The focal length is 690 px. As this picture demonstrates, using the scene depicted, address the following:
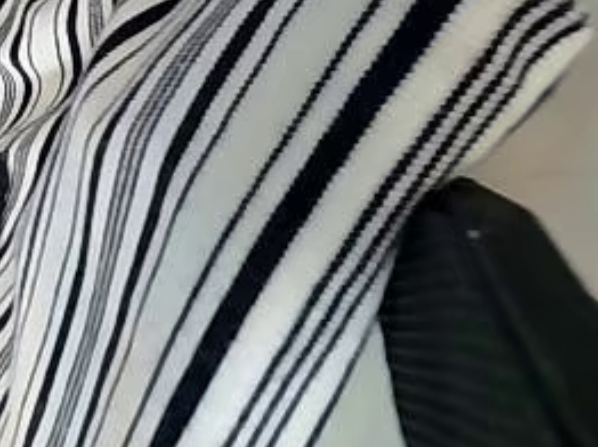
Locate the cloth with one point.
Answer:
(265,126)

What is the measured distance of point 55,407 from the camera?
0.147m

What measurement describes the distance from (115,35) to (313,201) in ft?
0.370

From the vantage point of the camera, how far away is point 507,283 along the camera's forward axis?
6.8 centimetres

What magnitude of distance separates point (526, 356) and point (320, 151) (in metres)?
0.034

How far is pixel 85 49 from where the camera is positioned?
0.186 m

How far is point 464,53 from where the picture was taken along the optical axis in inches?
3.17

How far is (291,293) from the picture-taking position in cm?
9.0

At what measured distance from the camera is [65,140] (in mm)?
181

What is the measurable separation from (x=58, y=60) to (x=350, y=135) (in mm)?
136

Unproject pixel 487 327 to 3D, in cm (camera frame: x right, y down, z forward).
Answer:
(1.7, 0.9, 6.8)

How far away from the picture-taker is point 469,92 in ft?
0.265

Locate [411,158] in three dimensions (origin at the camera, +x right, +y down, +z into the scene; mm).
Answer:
(13, -8, 81)

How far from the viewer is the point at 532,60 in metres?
0.085
